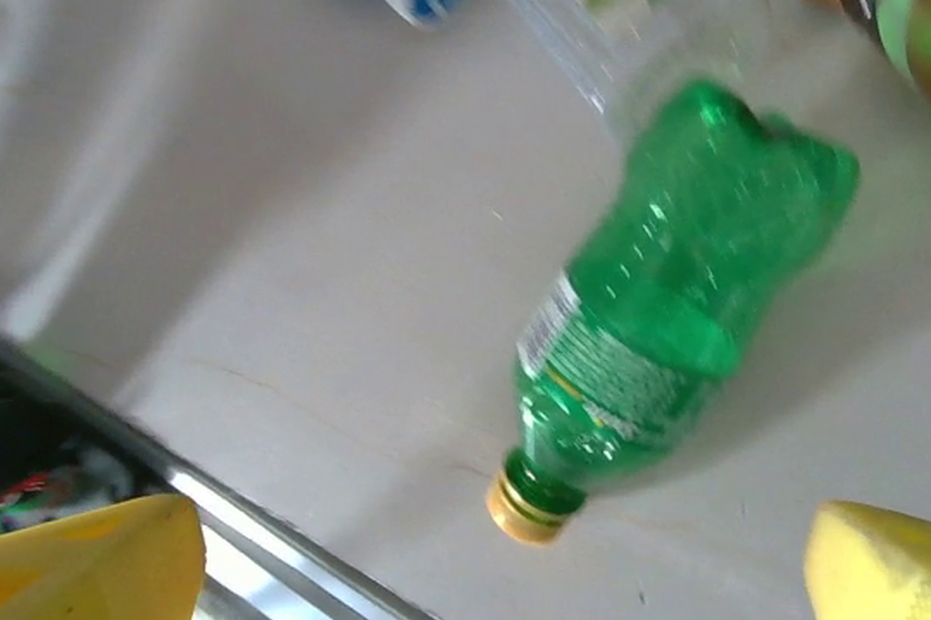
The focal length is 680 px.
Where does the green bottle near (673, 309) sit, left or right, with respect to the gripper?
Right, that's it.

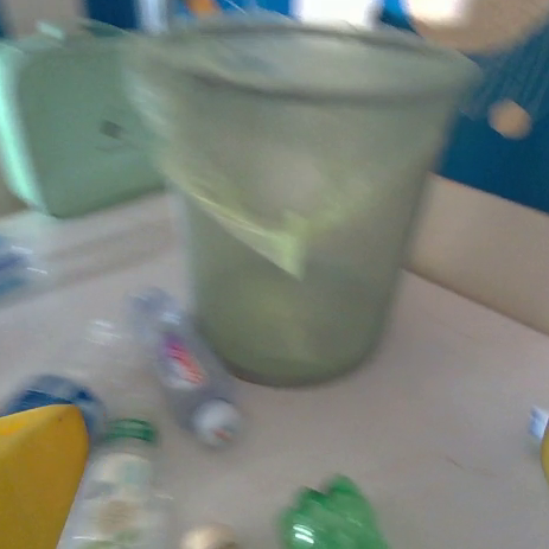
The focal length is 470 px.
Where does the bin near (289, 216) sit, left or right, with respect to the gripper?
Left, that's it.

